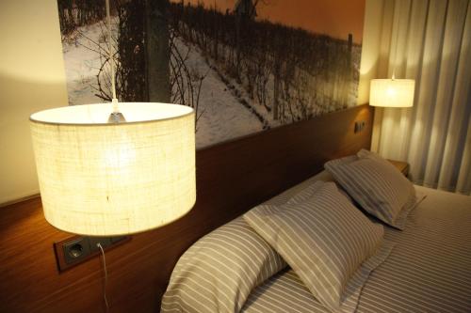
Operator: Would you mind estimating how wide the large drum lampshade is? Answer in meters.
Robot: 0.32 m
Operator: I want to know how far the wall socket plate seen at [83, 249] is from the large drum lampshade seen at [115, 165]. Answer in meters.
Robot: 0.47 m
